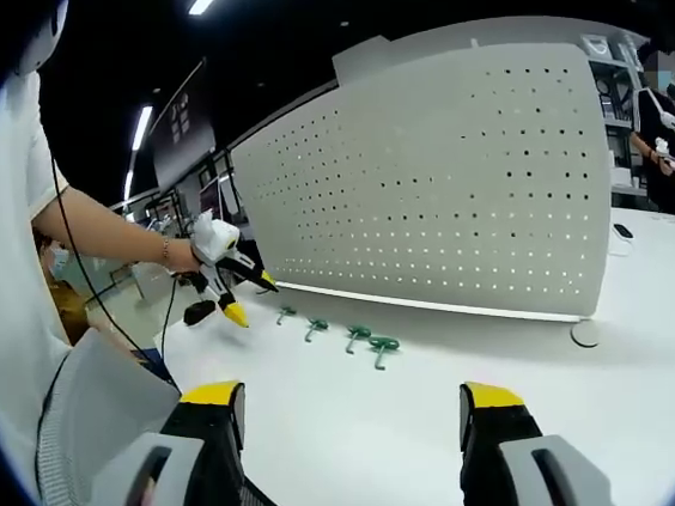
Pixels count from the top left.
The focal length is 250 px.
Q: Depth to the panel at column 452, row 189, please. Tell me briefly.
A: I'd say 11.7 inches.
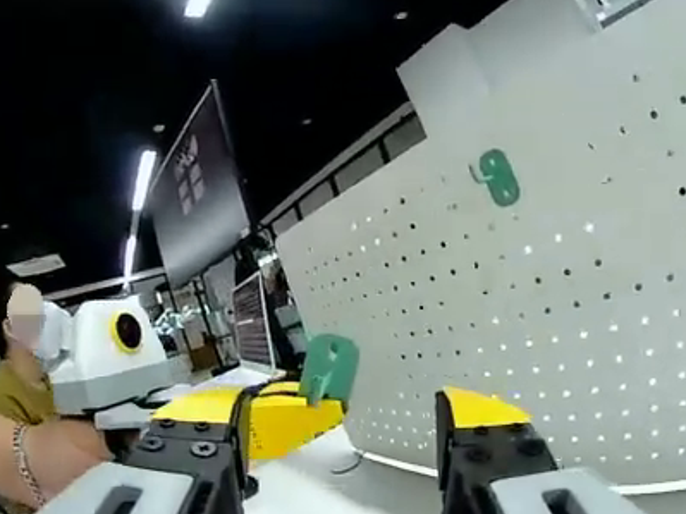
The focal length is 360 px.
Q: Depth to the pegboard at column 624, row 315, please. Tell me briefly.
A: I'd say 7.9 inches.
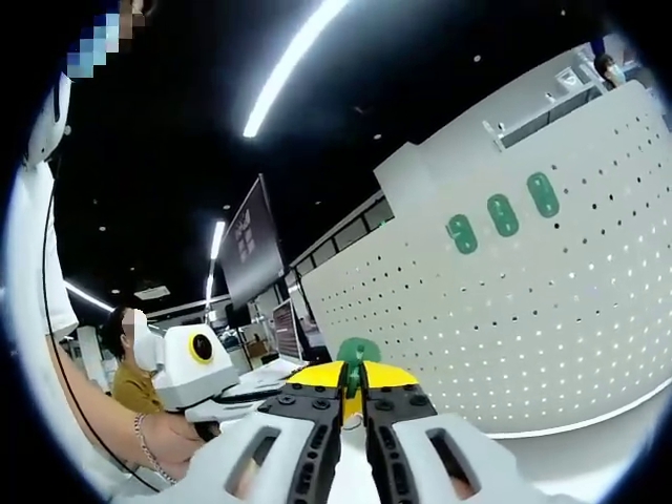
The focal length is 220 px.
Q: Depth to the green hook at column 358, row 350, please. Tell me briefly.
A: I'd say 4.8 inches.
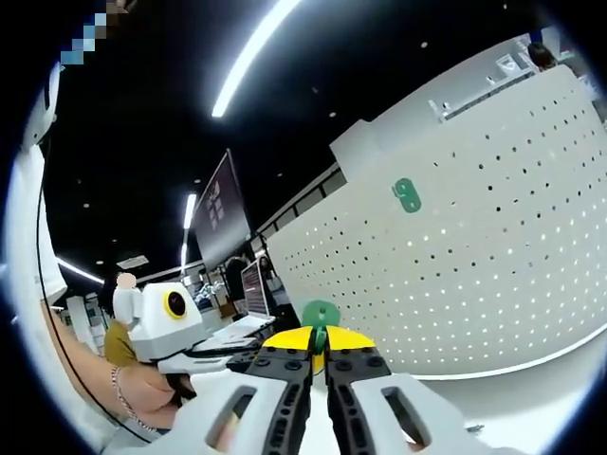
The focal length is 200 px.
Q: Depth to the pegboard at column 406, row 194, please. Tell me briefly.
A: I'd say 9.3 inches.
